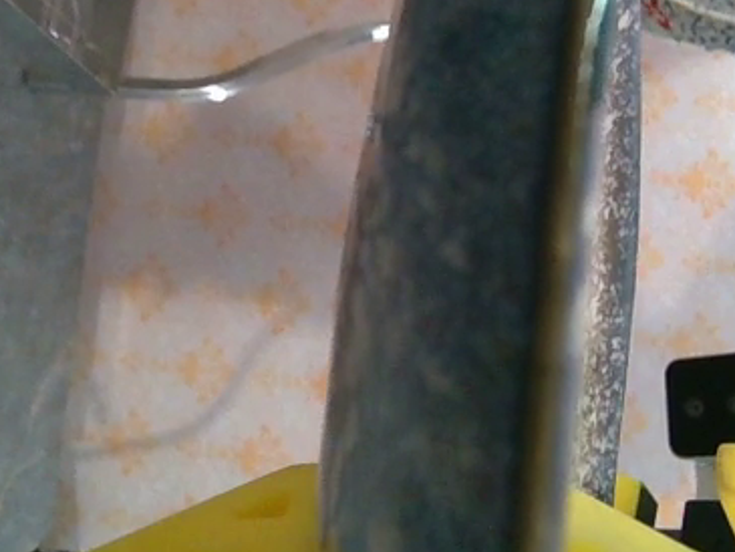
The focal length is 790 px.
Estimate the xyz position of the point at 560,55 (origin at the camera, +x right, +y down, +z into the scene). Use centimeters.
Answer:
(1.5, -1.7, 5.9)

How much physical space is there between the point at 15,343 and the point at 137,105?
10.22 inches

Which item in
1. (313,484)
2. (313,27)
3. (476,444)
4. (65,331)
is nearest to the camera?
(476,444)

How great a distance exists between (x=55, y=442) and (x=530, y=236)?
0.69m

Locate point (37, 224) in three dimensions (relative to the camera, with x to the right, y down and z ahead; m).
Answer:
(-0.245, -0.039, 0.589)

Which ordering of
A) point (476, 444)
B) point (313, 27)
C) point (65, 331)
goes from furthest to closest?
point (313, 27) → point (65, 331) → point (476, 444)

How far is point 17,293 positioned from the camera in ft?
1.89

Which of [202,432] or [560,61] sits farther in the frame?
[202,432]

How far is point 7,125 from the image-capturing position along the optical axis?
530 mm

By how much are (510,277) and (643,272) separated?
67.4cm

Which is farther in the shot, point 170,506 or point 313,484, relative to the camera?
point 170,506

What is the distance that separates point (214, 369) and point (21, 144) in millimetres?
276

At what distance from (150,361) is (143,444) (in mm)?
75

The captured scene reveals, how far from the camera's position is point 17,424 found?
1.978 feet

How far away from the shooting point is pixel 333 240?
721 mm

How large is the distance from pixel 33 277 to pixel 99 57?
17.2 cm

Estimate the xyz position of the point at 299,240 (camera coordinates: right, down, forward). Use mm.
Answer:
(-62, -33, 724)

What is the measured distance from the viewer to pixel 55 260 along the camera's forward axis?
0.62 meters

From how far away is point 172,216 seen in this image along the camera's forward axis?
2.411ft

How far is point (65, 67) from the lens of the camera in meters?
0.52

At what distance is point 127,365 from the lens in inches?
29.26

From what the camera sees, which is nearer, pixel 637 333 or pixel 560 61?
pixel 560 61

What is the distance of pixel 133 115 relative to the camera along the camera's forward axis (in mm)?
735
